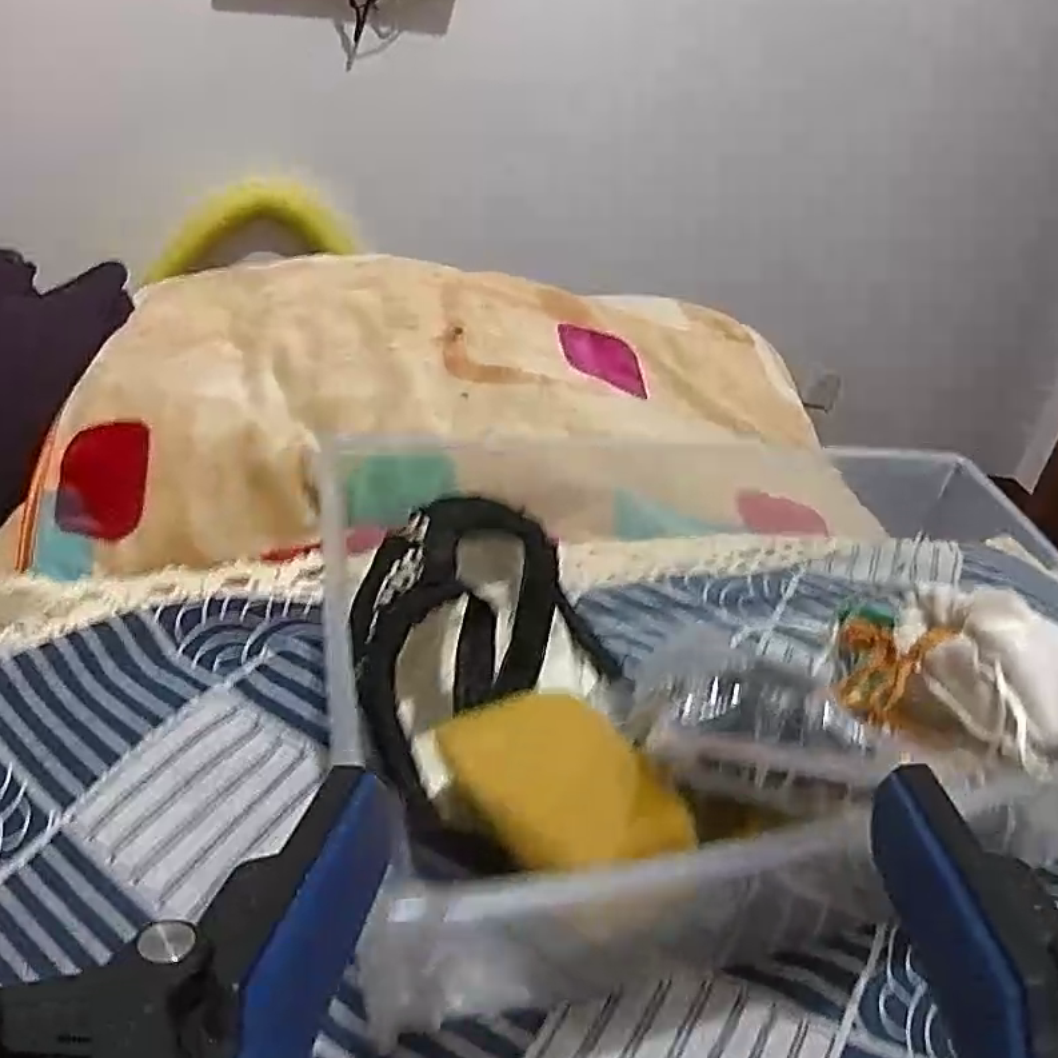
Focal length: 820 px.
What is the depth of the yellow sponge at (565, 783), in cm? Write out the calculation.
Actual size ≈ 3.8 cm
Opposite edges: (501, 845), (618, 734)
Size in pixels = sqrt((618 - 501)^2 + (845 - 734)^2) = 161 px
Distance from the camera = focal length * actual size / size in pixels = 820 * 3.8 / 161 = 19.4 cm
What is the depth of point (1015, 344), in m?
2.037
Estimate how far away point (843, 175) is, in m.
1.571
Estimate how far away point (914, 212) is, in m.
1.679
